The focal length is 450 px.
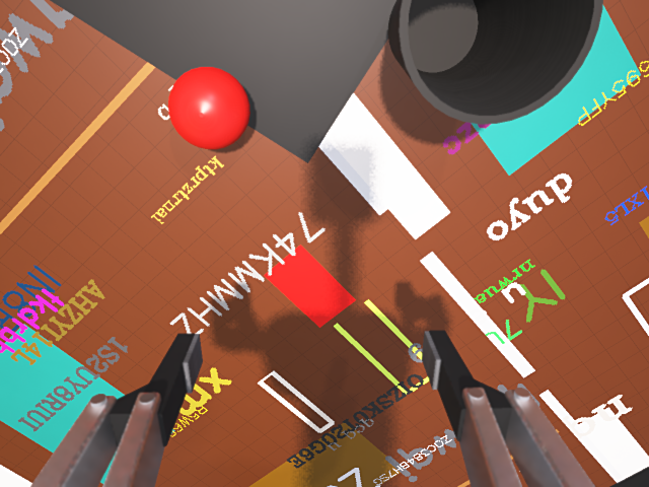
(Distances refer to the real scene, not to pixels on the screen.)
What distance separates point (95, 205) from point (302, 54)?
14.9cm

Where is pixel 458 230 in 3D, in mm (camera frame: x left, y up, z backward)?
(-84, 8, -280)

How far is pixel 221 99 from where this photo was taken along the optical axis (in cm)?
20.9

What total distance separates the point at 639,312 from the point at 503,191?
140 millimetres

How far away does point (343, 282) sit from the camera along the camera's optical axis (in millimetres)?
292

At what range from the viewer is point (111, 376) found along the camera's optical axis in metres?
0.32

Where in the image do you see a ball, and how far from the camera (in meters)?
[209, 108], 0.207 meters

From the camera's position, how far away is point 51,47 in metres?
0.23

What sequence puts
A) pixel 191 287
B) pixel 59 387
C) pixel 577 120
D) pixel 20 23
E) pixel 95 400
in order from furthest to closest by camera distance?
1. pixel 59 387
2. pixel 191 287
3. pixel 577 120
4. pixel 20 23
5. pixel 95 400

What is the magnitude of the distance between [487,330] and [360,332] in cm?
8.8

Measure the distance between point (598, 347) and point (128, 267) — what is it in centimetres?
32.6

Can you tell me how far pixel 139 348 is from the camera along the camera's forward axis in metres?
0.31

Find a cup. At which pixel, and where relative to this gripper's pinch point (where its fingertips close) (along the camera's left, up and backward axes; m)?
(492, 52), offset (-0.084, 0.132, -0.029)

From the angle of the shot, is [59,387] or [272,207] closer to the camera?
[272,207]

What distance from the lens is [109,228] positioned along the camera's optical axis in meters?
0.27

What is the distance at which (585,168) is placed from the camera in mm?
266

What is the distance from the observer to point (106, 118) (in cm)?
24.6

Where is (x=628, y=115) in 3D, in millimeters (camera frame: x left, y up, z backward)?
(-172, 73, -254)
